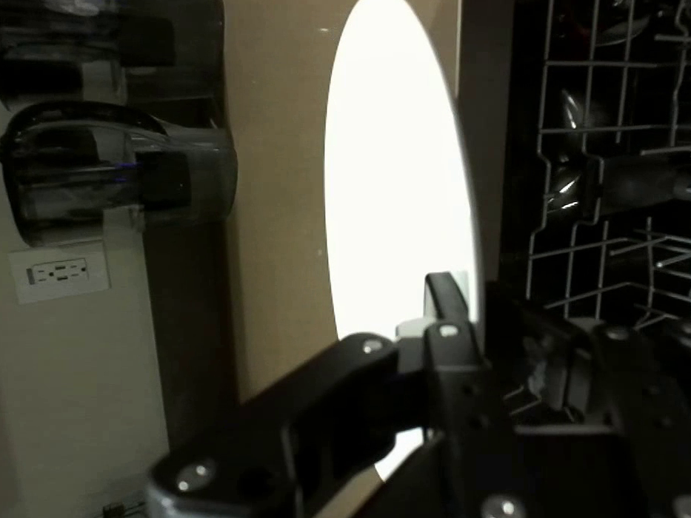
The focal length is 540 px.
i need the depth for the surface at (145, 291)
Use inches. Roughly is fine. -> 35
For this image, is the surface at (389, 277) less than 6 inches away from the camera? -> No
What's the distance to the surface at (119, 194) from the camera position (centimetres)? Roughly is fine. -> 70
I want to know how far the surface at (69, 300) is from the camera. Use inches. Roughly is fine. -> 33
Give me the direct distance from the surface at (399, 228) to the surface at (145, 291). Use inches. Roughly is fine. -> 30
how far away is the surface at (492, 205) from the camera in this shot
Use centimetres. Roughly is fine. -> 34
